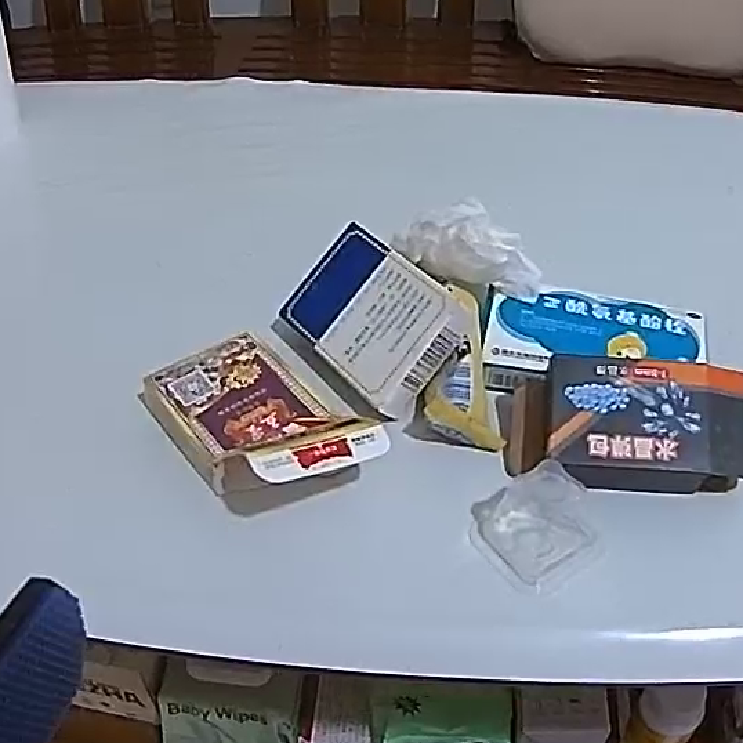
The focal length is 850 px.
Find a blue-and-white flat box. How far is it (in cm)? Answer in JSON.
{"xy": [594, 329], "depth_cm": 39.9}
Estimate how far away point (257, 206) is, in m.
0.514
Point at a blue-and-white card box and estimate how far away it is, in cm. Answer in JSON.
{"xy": [380, 318], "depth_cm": 38.2}
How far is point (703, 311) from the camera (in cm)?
44.6
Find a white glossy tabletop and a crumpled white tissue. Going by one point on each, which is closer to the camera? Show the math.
White glossy tabletop: pixel (97, 301), depth ≈ 44.0 cm
Crumpled white tissue: pixel (463, 239), depth ≈ 39.0 cm
Comparison: 39.0 < 44.0
Closer to the camera: crumpled white tissue
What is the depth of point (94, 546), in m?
0.325
